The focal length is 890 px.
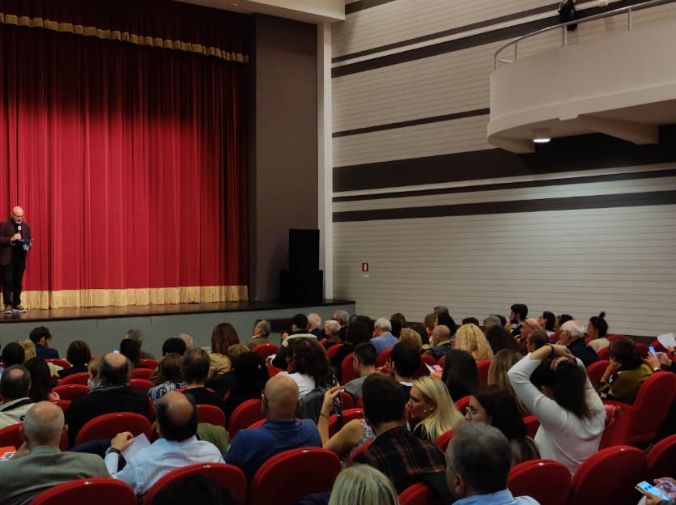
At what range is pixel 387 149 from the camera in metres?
14.4

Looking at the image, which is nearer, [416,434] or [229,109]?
[416,434]

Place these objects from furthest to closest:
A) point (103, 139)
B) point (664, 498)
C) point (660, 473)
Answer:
point (103, 139) > point (660, 473) > point (664, 498)

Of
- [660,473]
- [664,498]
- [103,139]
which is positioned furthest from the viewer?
[103,139]

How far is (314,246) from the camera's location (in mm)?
14511

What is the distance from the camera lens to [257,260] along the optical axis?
14534 mm

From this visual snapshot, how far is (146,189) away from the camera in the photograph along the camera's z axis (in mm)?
13868

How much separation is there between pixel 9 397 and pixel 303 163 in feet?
35.7

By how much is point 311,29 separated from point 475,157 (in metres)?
4.10

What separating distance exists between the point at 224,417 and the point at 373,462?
1.74 metres

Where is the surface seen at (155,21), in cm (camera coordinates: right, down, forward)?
(-289, -366, 1377)

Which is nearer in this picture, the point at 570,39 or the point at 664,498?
the point at 664,498

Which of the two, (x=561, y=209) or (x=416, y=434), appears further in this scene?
(x=561, y=209)

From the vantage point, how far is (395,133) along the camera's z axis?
46.8ft

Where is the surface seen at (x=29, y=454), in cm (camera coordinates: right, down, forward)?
(-113, 74, 318)

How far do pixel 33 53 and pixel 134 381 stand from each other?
26.7 feet

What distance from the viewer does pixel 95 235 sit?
13285 mm

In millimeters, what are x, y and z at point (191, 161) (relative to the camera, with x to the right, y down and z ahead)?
(-2420, -1502, 14426)

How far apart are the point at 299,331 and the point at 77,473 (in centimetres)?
541

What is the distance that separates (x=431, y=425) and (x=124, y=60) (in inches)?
435

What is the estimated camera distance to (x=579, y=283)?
473 inches

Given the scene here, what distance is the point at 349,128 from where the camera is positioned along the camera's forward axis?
49.3ft

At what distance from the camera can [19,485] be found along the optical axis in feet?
10.2
